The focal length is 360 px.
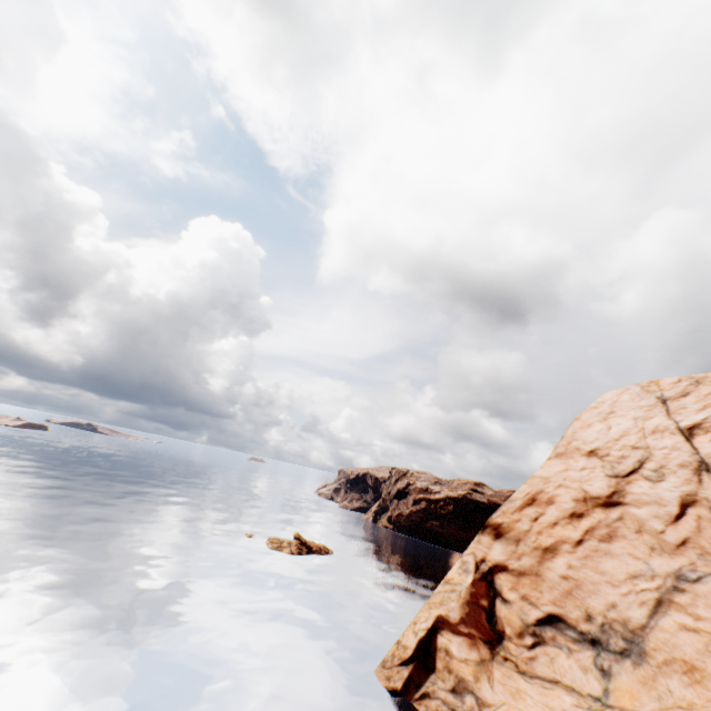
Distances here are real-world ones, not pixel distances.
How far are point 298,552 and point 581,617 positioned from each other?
1407 inches

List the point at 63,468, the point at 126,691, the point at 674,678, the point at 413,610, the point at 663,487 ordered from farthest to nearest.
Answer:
the point at 63,468
the point at 413,610
the point at 663,487
the point at 674,678
the point at 126,691

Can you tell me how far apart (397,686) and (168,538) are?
34339 mm

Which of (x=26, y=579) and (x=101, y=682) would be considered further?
(x=26, y=579)

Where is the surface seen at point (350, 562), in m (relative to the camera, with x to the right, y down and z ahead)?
(-0.73, 30.20, 51.81)

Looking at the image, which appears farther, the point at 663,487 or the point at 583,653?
the point at 663,487

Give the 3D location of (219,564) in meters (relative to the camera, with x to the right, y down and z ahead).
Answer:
(-15.16, 23.32, 39.59)

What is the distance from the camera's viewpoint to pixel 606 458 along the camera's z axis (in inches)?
1277

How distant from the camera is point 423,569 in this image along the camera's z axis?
57.0m

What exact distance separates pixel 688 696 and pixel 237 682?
24.9 m

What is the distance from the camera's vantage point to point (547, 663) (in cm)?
2497

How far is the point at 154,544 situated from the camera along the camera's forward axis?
41.4 metres

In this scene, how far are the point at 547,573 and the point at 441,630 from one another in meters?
10.2

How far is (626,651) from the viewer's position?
73.4 ft

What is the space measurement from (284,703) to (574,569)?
74.0 feet

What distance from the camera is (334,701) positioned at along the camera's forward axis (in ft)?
69.4

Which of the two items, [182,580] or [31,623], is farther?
[182,580]

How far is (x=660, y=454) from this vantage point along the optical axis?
29.3 m

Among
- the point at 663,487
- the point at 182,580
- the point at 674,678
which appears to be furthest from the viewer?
the point at 182,580

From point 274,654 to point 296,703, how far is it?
4.91 m

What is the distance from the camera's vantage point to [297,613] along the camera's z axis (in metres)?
31.7

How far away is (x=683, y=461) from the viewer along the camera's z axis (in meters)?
27.7

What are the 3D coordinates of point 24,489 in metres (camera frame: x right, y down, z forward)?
(-49.71, 20.13, 53.47)
